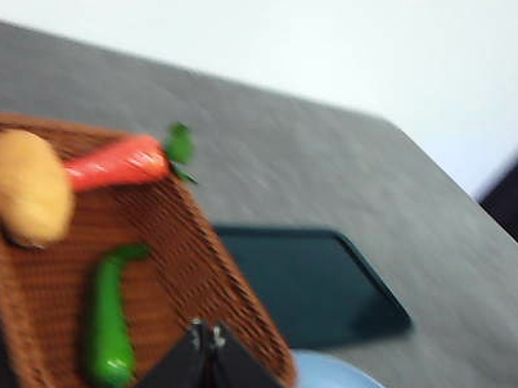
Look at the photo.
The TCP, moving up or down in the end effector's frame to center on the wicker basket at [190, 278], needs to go 13.4 cm down.
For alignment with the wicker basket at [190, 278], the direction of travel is left.
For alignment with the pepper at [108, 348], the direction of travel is left.
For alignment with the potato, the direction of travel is left.
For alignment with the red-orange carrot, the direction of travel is left.
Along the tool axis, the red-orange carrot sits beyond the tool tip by 37.2 cm.
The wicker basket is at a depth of 47.1 cm.
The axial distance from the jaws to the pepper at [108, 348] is 20.3 cm.
